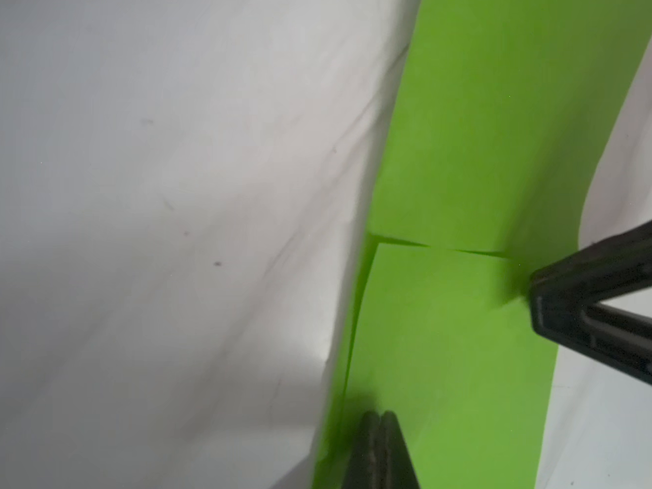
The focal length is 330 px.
Input: How far away from the viewer does the spot at 472,19 sit? Reply in plain English.
Output: Estimated at 8.9 cm.
Input: Depth reading at the spot at 11,454? Reply in plain English.
Output: 7.2 cm.
Input: Which one is less deep in the scene, the spot at 425,356 or the spot at 112,17? Reply in plain English.
Output: The closer one is the spot at 112,17.
Input: Can you tell how far the spot at 350,113 is from the camera? Reply in plain English.
Output: The camera is 8.4 cm from the spot at 350,113.
Input: Need depth of the spot at 188,448 from the camera. Reply in plain English.
Output: 8.3 cm from the camera.
